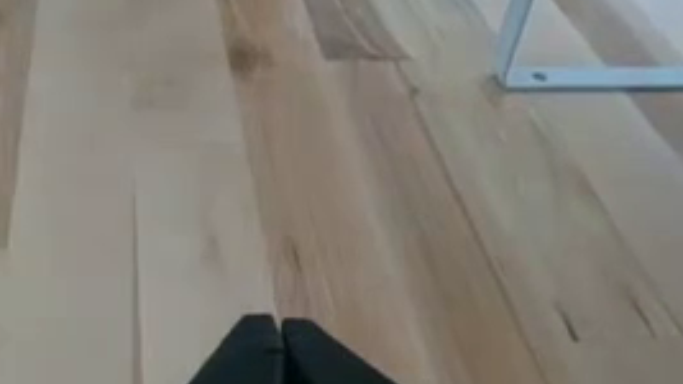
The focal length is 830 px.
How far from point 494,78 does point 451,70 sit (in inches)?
0.75

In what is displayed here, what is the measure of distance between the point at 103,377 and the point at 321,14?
0.771 ft

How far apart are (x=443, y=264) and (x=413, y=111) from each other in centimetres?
8.9

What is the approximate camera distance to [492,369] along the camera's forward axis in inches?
10.29

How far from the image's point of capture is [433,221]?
309 mm

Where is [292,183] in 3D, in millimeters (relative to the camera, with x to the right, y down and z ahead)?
(-19, -3, 313)

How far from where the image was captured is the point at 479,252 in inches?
11.85

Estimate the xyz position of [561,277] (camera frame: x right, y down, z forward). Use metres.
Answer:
(0.072, 0.029, 0.297)

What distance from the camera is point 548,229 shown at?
1.039 feet

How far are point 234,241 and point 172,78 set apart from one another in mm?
101

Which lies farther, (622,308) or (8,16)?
(8,16)

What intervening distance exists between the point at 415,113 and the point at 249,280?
122mm

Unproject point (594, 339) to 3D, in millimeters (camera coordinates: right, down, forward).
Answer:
(78, 47, 279)

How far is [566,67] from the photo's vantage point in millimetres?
406

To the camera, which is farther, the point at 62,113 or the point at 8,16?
the point at 8,16

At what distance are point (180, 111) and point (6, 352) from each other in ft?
0.44

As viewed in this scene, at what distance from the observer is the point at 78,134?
0.31m

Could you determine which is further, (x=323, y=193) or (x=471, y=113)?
(x=471, y=113)

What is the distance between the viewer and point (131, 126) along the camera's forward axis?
12.74 inches

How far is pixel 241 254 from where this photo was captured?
28.0cm

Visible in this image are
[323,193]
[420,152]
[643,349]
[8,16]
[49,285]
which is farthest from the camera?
[8,16]

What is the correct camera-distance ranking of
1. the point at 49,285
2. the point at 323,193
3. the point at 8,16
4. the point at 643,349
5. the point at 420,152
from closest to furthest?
the point at 49,285 → the point at 643,349 → the point at 323,193 → the point at 420,152 → the point at 8,16

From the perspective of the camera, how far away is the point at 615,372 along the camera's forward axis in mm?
269
